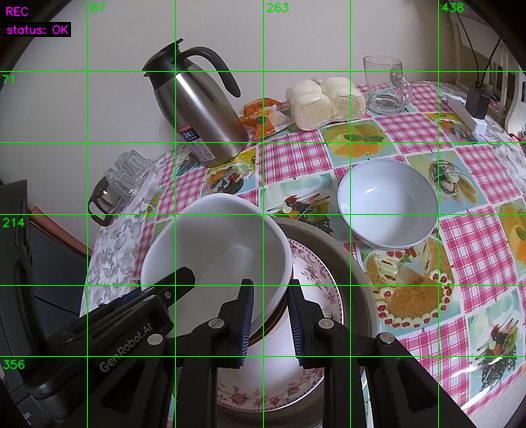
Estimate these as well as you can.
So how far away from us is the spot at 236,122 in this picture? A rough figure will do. 37 centimetres
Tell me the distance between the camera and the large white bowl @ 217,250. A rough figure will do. 18 centimetres
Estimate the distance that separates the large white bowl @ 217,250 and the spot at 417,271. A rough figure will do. 22 centimetres
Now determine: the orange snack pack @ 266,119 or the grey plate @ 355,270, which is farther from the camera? the orange snack pack
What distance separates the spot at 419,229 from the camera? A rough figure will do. 17 centimetres
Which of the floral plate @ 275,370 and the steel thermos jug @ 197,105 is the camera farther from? the steel thermos jug
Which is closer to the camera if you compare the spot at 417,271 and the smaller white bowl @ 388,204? the spot at 417,271
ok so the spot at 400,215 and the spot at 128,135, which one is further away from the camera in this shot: the spot at 128,135
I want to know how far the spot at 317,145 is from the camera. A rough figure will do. 32 centimetres
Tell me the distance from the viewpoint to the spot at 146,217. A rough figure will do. 42 centimetres
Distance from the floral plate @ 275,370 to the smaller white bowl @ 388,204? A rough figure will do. 22 centimetres
